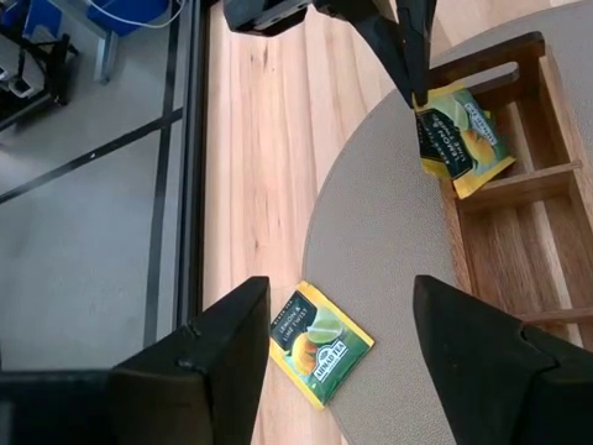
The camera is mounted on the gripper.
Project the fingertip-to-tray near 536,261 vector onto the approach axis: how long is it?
12.9 centimeters

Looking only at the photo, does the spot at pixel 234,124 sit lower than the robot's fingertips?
No

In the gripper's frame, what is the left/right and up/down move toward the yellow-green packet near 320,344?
Left 0.2 centimeters; down 13.2 centimeters

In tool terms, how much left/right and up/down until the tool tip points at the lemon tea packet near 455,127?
Right 7.8 centimeters; up 2.9 centimeters

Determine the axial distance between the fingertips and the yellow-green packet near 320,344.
15.7 centimeters

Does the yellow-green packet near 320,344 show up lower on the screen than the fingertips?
Yes

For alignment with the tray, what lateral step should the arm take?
Right 13.1 centimeters

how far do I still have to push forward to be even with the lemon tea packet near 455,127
15.0 centimeters

